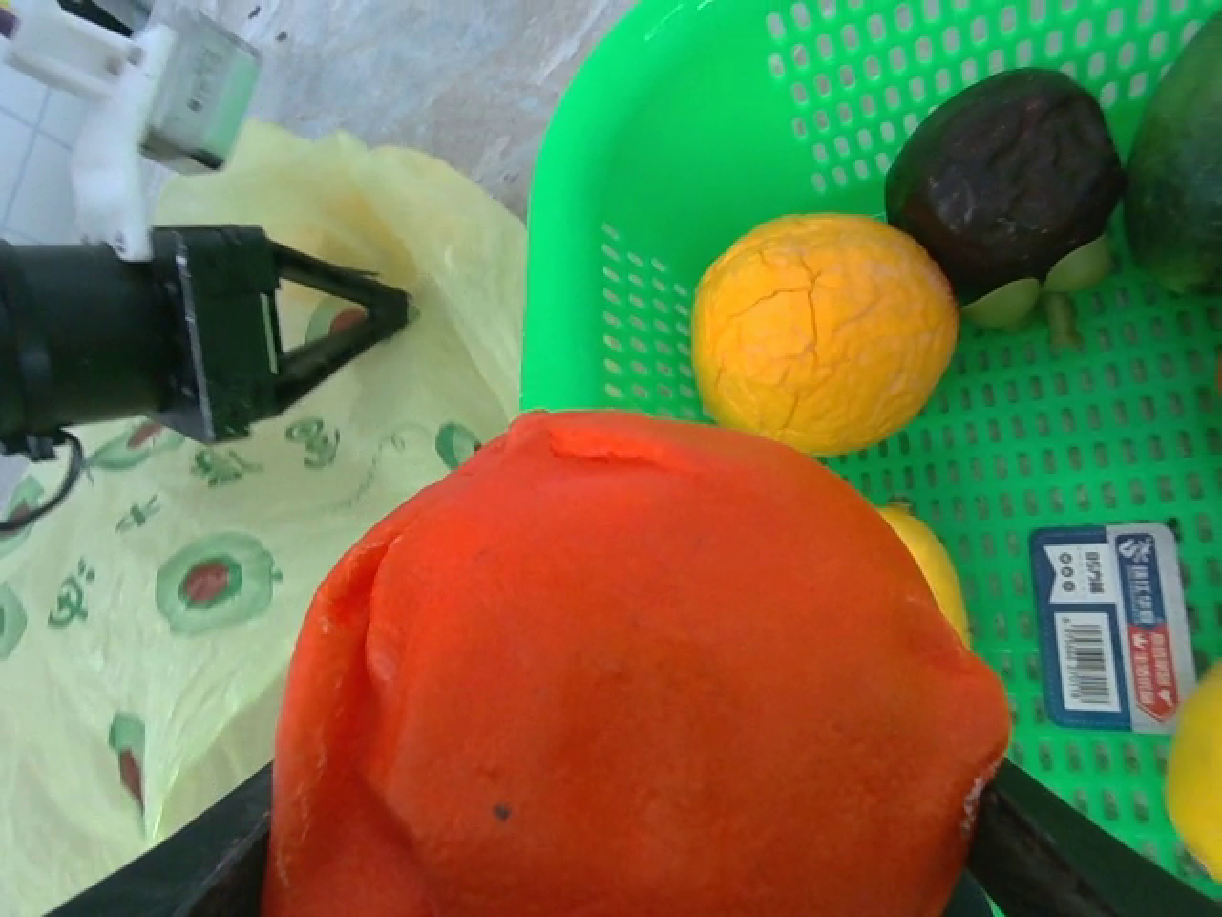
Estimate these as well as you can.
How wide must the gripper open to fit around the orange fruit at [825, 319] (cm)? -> 7.1
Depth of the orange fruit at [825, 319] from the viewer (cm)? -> 19.1
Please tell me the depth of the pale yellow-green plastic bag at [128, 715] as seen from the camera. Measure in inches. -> 9.9
